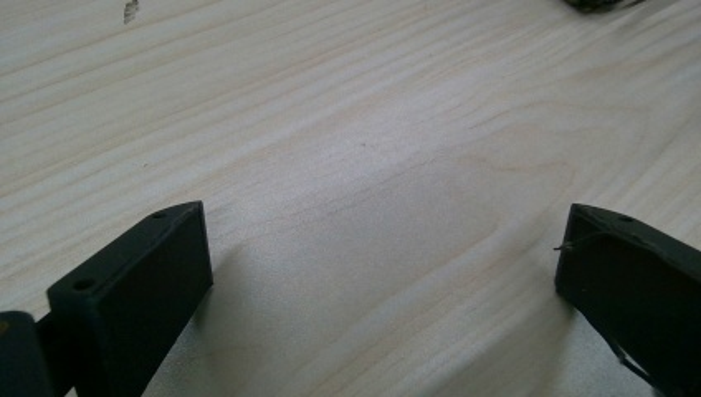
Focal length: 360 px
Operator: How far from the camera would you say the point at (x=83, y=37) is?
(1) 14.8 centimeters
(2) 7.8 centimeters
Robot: (1)
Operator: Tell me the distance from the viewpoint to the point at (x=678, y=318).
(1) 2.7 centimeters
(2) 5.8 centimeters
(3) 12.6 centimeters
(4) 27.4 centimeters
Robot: (2)
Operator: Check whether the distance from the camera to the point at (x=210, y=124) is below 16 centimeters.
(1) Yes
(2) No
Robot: (1)
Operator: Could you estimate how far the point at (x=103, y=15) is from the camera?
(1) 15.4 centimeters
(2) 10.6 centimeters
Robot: (1)
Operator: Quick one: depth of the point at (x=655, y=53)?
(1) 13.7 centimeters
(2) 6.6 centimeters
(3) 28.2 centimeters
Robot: (1)
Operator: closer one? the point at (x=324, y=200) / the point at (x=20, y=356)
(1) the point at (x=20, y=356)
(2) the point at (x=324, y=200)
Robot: (1)
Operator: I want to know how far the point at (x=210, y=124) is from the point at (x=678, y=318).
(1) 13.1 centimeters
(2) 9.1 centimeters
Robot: (1)
